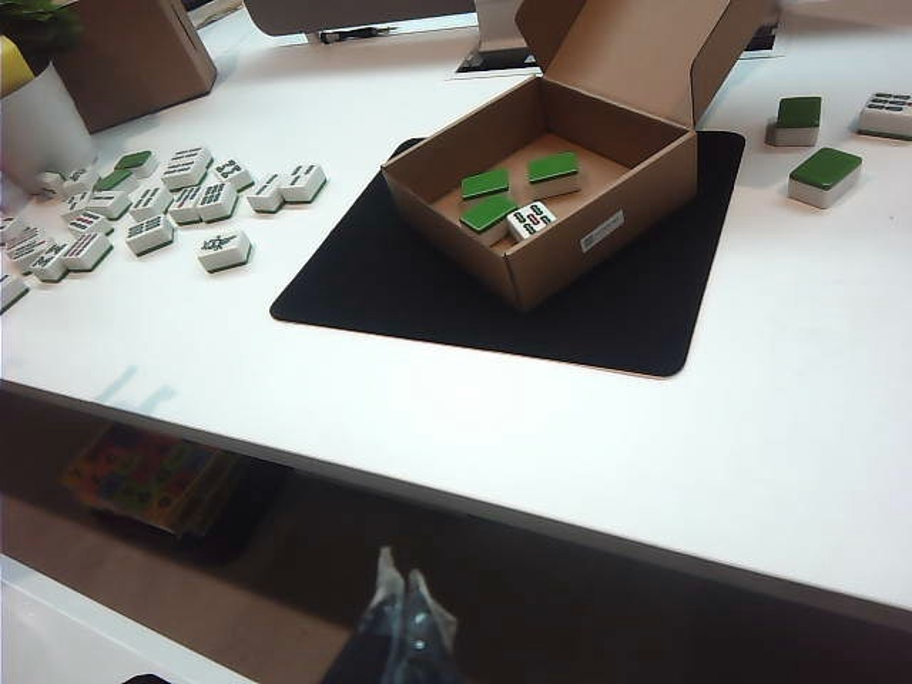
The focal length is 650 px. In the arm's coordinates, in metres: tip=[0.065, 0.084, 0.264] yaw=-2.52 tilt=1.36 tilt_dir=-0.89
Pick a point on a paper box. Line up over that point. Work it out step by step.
Paper box: pixel (616, 227)
Where the gripper would land: below the picture
Offset right in the picture: about 0.065 m
Offset up in the picture: about 0.380 m
Picture right, in the arm's axes = (cos(yaw), sin(yaw)) = (cos(-2.52), sin(-2.52)) = (-0.813, -0.582)
Picture up, in the arm's axes = (-sin(yaw), cos(yaw)) = (0.582, -0.813)
Move = offset right * picture right + offset up * picture up = 0.065 * (-0.813, -0.582) + 0.380 * (0.582, -0.813) = (0.168, -0.347) m
Target = tip + move = (0.065, 0.084) + (0.168, -0.347) = (0.233, -0.263) m
Distance to move = sqrt(0.168^2 + (-0.347)^2) = 0.386 m
Lined up to begin with (within 0.02 m)? 0.386 >= 0.02, so no
